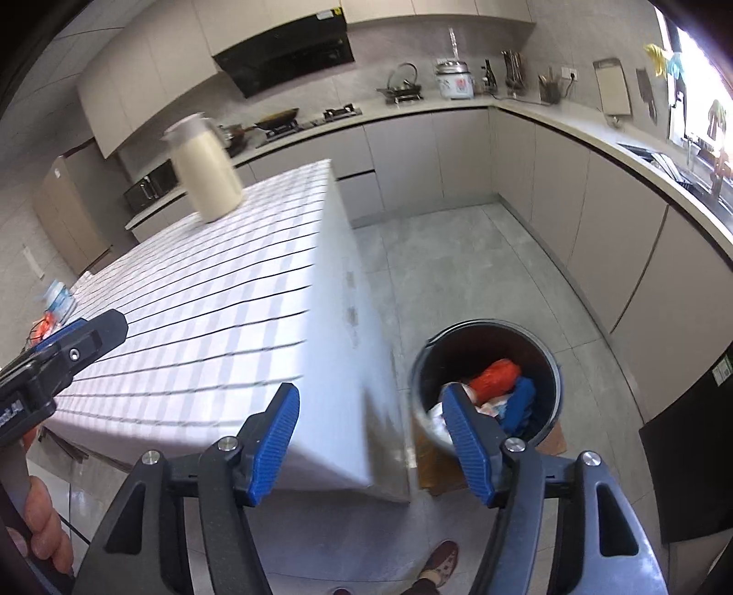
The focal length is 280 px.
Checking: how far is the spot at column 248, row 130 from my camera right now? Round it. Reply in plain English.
Estimated at 1.57 m.

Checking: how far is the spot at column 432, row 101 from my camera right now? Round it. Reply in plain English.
Estimated at 1.43 m.

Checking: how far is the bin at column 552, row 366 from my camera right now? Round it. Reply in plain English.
Estimated at 0.36 m.

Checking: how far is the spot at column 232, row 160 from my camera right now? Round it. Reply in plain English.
Estimated at 1.54 m.

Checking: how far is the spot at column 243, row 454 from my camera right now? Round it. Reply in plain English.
Estimated at 0.07 m.

